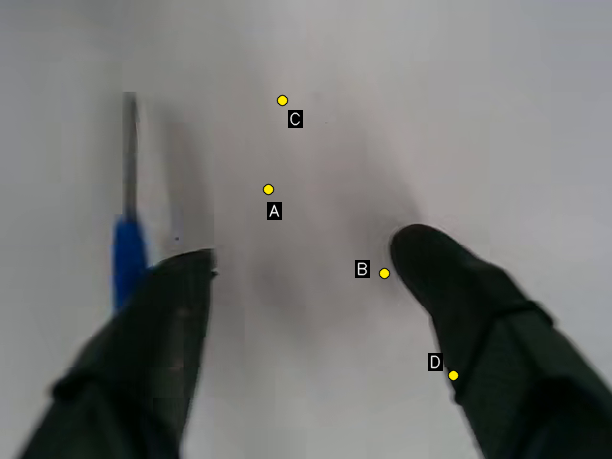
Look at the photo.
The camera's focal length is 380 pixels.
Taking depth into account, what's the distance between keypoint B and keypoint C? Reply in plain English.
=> Roughly 6.0 cm in a straight line.
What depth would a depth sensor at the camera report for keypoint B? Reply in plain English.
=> 11.2 cm, roughly.
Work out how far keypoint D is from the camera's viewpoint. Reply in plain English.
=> Somewhere near 7.6 cm.
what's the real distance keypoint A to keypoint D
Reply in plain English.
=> Around 6.9 cm, point to point.
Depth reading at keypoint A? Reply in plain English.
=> 11.3 cm or so.
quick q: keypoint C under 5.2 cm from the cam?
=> no
